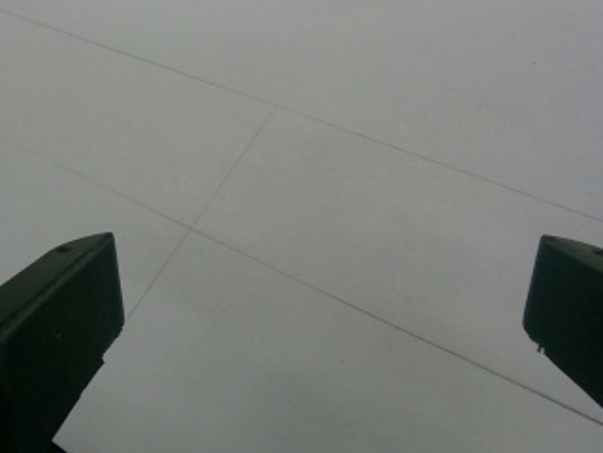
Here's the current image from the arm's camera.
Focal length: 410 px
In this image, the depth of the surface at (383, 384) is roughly 174mm.
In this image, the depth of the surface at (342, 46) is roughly 269mm.
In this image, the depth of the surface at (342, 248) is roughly 203mm.
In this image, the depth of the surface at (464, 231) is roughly 205mm.
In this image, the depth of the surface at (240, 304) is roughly 192mm.
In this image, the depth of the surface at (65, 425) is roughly 170mm.
